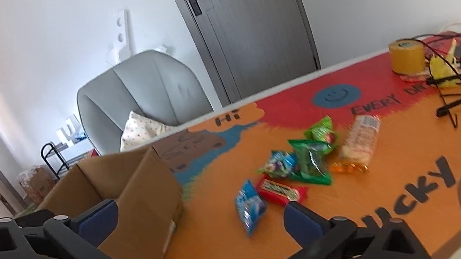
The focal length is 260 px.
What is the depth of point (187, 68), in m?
0.958
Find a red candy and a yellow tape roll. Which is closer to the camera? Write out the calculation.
Red candy: pixel (274, 190), depth ≈ 28.4 cm
Yellow tape roll: pixel (407, 54), depth ≈ 35.0 cm
Comparison: 28.4 < 35.0
Closer: red candy
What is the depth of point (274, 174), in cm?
30.4
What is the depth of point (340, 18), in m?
1.212
